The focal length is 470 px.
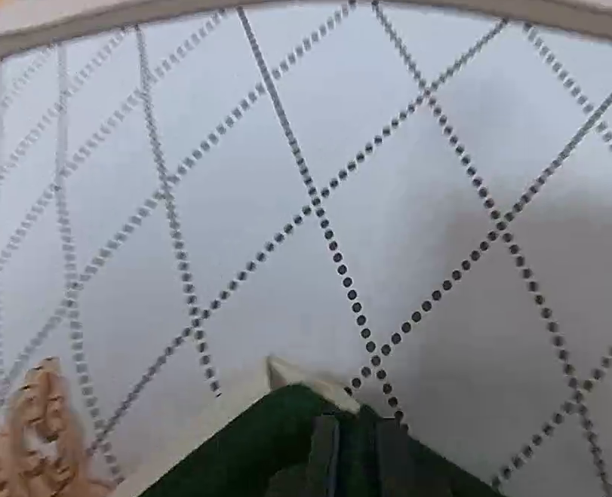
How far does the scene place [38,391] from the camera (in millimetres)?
186

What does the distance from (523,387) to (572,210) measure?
0.213 ft

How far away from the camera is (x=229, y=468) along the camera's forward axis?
4.54 inches

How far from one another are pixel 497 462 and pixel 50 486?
0.623 feet

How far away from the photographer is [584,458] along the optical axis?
0.121 m

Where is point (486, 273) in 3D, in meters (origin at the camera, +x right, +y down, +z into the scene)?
(0.060, 0.007, 0.148)

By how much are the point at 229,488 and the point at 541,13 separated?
0.220 m

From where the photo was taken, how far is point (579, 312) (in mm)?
136

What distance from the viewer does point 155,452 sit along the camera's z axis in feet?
0.529

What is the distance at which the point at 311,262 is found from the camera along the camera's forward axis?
16.6 cm

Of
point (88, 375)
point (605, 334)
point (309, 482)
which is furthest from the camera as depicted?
point (88, 375)

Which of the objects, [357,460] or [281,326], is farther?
[281,326]

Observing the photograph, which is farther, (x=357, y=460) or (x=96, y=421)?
(x=96, y=421)

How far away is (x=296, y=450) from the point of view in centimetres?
11.8

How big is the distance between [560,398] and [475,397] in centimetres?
2.9

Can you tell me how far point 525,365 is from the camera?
0.446 feet

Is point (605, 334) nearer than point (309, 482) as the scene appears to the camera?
No

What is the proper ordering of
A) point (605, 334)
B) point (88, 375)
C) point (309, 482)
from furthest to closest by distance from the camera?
point (88, 375) > point (605, 334) > point (309, 482)

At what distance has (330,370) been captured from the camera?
15.3 cm

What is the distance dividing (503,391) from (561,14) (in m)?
0.166

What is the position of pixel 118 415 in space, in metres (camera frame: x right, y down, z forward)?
(-0.078, 0.065, 0.171)

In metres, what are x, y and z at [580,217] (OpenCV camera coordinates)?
(0.096, -0.014, 0.144)
